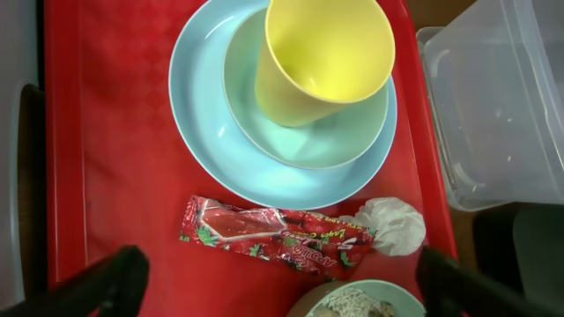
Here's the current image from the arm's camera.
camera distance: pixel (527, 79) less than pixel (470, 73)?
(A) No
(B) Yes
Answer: (B)
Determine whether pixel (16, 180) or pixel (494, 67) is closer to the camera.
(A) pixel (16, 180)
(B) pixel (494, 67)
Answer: (A)
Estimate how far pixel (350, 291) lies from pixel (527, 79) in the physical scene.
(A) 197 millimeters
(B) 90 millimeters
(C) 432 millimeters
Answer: (A)
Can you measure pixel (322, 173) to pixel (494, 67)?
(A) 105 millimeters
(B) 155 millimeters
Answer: (B)
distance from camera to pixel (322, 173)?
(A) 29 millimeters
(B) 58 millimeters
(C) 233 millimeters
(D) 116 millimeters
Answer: (C)
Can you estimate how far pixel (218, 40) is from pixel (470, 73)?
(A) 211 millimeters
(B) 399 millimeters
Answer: (A)
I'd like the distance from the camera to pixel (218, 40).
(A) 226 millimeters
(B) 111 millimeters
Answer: (A)
